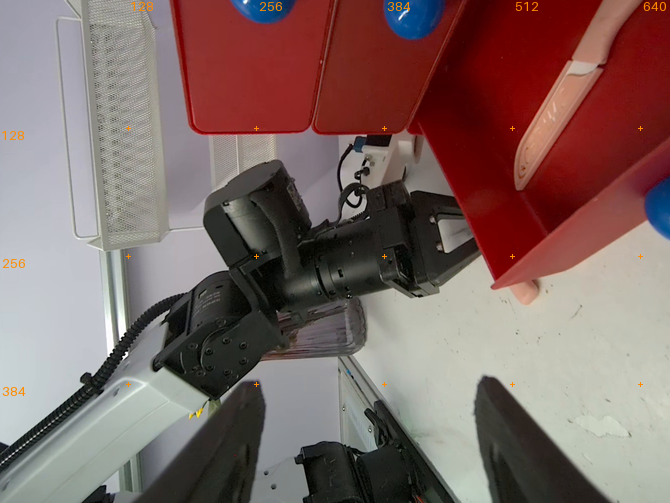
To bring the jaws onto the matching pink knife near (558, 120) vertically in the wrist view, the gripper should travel 38 millimetres up.
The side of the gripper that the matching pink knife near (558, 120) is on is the right.
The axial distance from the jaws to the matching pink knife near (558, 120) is 151 millimetres.
